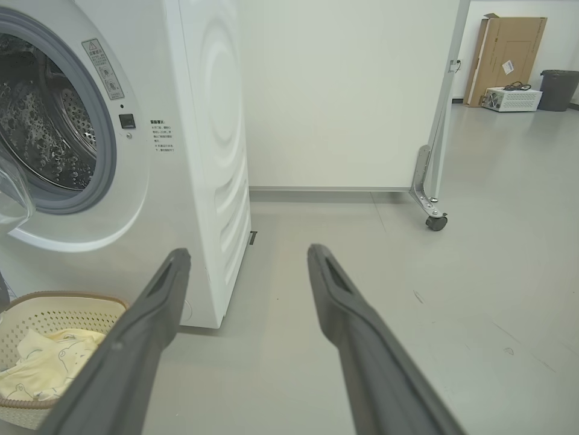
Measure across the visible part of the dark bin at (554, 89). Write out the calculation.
Physical span ≈ 26.9 cm
Endpoints: (540, 88), (574, 91)
Apparent span = √((574 - 540)² + (91 - 88)²) = 34 px
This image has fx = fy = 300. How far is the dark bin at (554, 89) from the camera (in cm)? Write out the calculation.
Depth = focal length × physical span / apparent span = 300 × 26.9 / 34 = 237.4 cm
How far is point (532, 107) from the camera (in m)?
2.370
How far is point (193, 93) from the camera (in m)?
0.453
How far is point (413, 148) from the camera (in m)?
1.035
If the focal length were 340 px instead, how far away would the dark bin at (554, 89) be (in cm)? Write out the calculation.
Depth = focal length × physical span / apparent span = 340 × 26.9 / 34 = 269.0 cm
